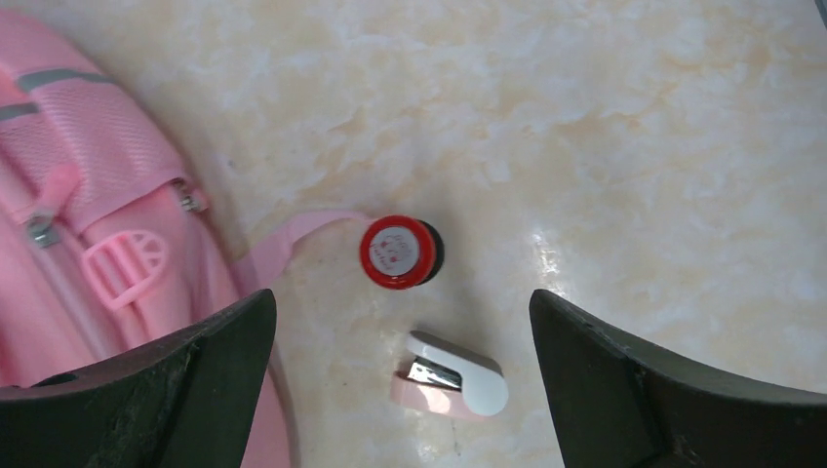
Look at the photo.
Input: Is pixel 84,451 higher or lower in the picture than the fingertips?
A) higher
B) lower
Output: B)
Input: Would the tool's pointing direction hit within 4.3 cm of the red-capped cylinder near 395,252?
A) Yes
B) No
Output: A)
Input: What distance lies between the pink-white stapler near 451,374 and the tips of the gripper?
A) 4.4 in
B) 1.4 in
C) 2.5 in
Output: A)
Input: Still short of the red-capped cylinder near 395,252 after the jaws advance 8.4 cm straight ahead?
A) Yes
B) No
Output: B)
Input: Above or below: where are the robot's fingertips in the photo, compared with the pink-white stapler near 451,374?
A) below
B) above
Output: B)
